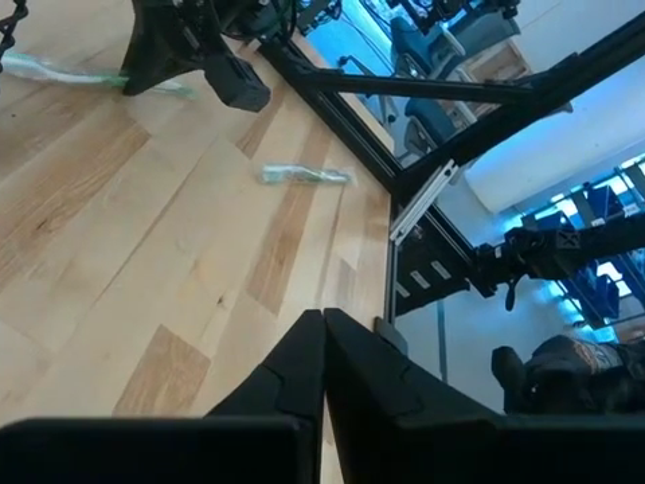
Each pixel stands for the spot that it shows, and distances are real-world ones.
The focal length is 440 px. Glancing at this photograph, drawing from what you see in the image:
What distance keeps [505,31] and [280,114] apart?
2.807m

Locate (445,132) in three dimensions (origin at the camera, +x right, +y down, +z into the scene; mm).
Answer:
(701, -631, 2580)

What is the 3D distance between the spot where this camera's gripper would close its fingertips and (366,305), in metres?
0.395

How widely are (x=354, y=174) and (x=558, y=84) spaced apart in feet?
0.912

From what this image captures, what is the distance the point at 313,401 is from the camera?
6.2cm

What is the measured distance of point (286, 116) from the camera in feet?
1.867

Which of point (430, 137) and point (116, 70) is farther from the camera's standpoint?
point (430, 137)

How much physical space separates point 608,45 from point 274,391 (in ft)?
2.090

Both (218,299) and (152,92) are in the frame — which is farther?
(152,92)

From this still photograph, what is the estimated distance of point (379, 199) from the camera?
667 mm

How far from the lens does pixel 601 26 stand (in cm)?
358.9

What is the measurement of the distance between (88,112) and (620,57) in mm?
581

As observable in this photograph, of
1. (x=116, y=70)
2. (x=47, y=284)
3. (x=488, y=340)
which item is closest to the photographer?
(x=47, y=284)

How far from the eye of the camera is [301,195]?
19.79 inches

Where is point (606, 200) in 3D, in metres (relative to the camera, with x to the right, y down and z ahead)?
(2.523, -0.365, 4.084)

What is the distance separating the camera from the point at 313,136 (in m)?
0.600

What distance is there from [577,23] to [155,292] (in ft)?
14.137

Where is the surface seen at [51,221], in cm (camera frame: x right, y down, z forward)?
(-17.1, -1.3, 26.1)

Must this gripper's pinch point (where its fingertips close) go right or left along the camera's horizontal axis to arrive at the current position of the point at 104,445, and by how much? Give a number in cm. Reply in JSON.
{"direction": "left", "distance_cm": 1.8}

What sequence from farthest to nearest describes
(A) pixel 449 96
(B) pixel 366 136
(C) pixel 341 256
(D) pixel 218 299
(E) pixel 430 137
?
1. (E) pixel 430 137
2. (B) pixel 366 136
3. (A) pixel 449 96
4. (C) pixel 341 256
5. (D) pixel 218 299

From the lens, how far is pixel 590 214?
4.162m

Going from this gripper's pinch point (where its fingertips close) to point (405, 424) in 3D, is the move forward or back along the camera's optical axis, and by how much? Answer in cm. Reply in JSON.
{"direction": "back", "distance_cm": 5.3}

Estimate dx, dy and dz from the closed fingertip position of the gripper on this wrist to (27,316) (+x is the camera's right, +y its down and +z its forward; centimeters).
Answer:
(-16.3, 2.1, 11.5)

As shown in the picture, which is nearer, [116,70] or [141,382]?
[141,382]

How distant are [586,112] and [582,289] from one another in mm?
1841

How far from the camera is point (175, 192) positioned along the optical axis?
354 mm

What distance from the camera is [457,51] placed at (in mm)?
3021
